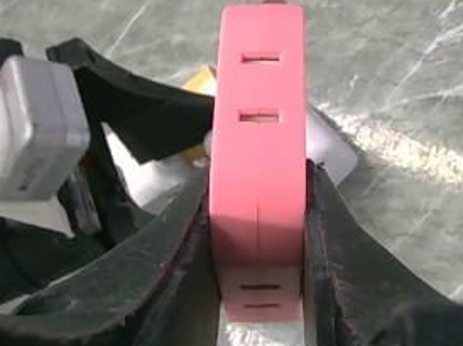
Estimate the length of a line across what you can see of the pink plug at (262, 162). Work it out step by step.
Real span ≈ 1.6 cm
Opposite edges: (212, 162), (306, 162)
Span in pixels = 306 − 212 = 94 px
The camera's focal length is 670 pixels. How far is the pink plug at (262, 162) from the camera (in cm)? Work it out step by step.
Distance from the camera = focal length × real span / span in pixels = 670 × 1.6 / 94 = 11.4 cm
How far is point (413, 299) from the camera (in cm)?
7.7
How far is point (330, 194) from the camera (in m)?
0.119
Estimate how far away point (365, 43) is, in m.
0.409
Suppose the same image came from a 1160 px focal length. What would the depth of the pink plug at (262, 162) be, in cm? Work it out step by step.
Distance from the camera = focal length × real span / span in pixels = 1160 × 1.6 / 94 = 19.7 cm
